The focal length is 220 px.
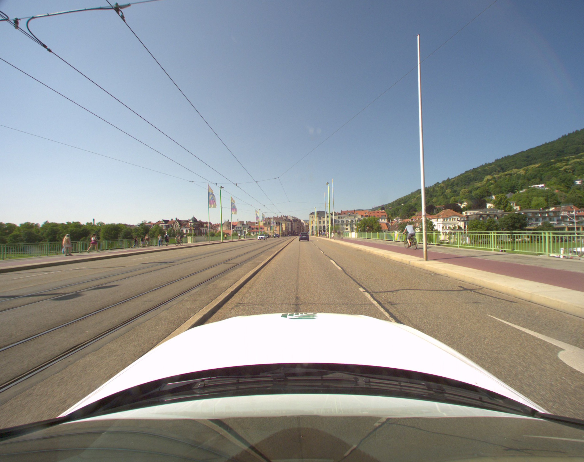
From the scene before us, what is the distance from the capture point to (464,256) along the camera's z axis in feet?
32.1

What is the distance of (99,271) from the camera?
31.8ft

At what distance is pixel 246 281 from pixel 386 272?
502 centimetres

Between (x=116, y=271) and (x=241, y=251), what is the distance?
8.70m

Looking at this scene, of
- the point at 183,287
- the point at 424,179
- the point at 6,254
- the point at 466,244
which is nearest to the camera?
the point at 183,287

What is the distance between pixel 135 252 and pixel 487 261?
80.3 ft

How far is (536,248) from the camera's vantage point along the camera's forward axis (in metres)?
9.41

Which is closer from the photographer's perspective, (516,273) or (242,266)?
(516,273)

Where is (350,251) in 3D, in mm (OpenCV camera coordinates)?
(4102, 1607, 16460)

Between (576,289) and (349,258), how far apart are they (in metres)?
8.21

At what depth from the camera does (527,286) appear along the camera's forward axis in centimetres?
489

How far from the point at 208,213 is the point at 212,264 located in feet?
94.8

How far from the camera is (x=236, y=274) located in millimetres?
7356

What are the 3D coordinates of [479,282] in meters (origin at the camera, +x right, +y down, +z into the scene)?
(4.97, 1.41, 5.92)

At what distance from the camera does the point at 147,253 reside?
20.4m

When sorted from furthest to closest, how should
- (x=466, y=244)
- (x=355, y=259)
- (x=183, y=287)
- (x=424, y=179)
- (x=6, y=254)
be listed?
1. (x=6, y=254)
2. (x=466, y=244)
3. (x=355, y=259)
4. (x=424, y=179)
5. (x=183, y=287)

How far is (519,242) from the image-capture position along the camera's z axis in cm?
1022

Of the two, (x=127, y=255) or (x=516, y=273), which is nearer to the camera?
(x=516, y=273)

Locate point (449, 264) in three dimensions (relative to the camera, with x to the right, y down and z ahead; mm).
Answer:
(5680, 1258, 8108)

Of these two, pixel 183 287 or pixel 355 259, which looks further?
pixel 355 259

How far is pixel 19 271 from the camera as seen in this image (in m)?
11.2

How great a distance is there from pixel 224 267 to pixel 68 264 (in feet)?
39.5

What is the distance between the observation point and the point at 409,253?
1185 centimetres
